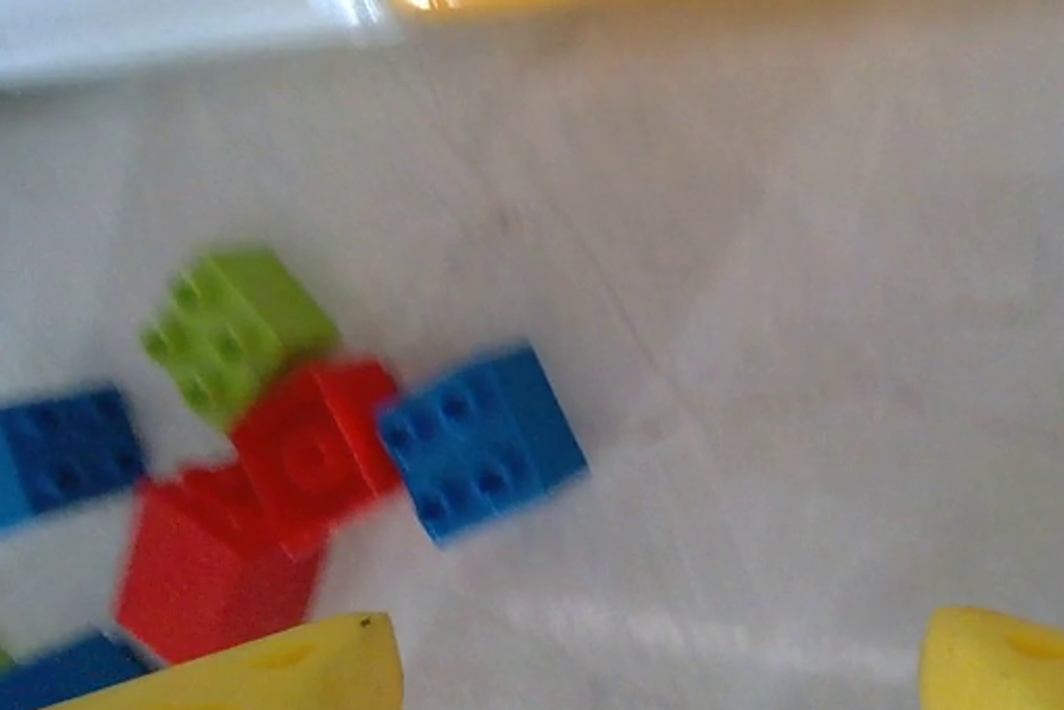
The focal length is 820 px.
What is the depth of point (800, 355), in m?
0.15
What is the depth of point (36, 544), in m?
0.25
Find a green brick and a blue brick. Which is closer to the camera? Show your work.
Green brick: pixel (234, 325), depth ≈ 18.1 cm
Blue brick: pixel (482, 444), depth ≈ 16.1 cm
Compare the depths: 16.1 < 18.1
Closer: blue brick
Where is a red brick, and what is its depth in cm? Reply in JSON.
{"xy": [311, 446], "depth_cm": 17.4}
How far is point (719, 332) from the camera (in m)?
0.16
